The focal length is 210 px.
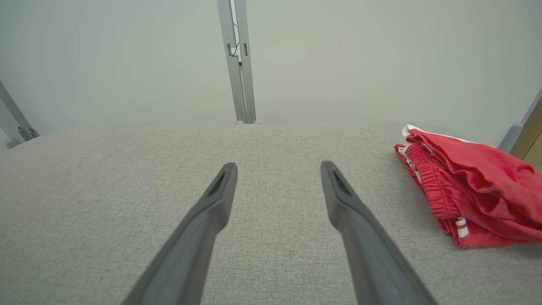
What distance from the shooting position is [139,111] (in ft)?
2.655

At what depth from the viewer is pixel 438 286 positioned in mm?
185

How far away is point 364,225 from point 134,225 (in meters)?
0.271

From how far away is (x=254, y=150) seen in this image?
0.370 m

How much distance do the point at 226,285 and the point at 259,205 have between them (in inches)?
3.75

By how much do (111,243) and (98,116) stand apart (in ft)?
2.750

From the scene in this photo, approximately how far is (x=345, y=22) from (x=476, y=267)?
24.78 inches

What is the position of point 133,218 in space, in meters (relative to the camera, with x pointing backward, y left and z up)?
(-0.257, 0.171, -0.083)

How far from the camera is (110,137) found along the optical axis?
0.447m

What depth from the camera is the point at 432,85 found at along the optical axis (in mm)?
666

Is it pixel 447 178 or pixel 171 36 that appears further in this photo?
pixel 171 36

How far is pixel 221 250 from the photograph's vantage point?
220mm

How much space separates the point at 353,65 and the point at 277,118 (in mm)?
304

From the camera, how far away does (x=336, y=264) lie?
8.05 inches

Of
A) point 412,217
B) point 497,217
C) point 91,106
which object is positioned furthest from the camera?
point 91,106

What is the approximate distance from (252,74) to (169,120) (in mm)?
383

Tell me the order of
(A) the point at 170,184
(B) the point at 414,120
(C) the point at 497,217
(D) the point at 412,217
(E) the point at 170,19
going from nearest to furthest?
(C) the point at 497,217 → (D) the point at 412,217 → (A) the point at 170,184 → (E) the point at 170,19 → (B) the point at 414,120

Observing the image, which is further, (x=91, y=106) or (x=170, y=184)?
(x=91, y=106)

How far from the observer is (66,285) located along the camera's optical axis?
0.197m

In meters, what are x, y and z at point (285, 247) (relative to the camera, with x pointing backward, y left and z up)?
(-0.220, -0.015, -0.101)

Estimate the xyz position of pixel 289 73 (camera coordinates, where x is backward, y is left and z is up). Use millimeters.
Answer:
(-687, -62, 255)

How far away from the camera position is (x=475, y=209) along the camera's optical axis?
19.6cm

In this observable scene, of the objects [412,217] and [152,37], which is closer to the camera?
[412,217]
